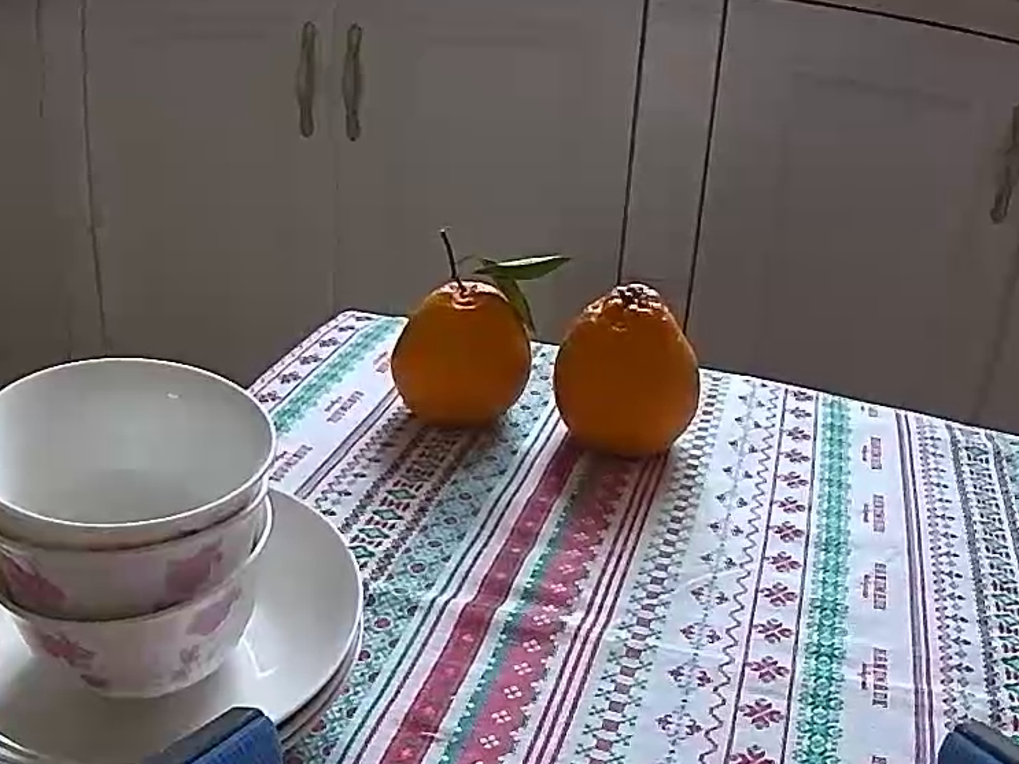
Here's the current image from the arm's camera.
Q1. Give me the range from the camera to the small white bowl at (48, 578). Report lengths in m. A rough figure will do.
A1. 0.29 m.

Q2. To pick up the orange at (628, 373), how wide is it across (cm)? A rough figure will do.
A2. 8 cm or so.

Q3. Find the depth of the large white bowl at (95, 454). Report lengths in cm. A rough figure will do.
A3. Depth: 34 cm.

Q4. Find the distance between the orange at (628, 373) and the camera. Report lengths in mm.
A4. Approximately 542 mm.

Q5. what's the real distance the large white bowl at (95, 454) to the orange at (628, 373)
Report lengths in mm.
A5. It's about 285 mm.

